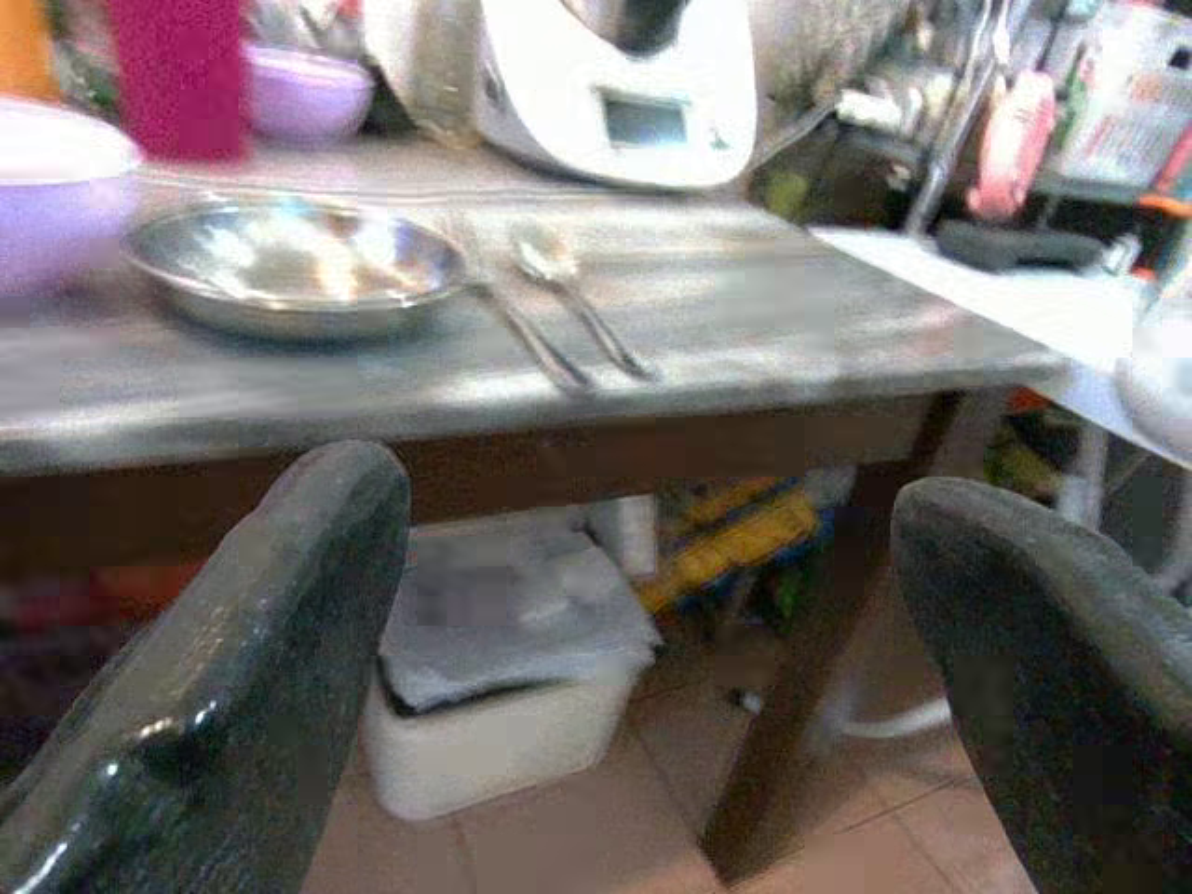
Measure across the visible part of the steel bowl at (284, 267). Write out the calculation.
Actual size: about 16.0 cm
Endpoints: (130, 261), (465, 275)
Size in pixels = sqrt((465 - 130)^2 + (275 - 261)^2) = 335 px
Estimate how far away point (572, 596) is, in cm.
90.9
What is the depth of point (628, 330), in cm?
44.2
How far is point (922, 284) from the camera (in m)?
0.71
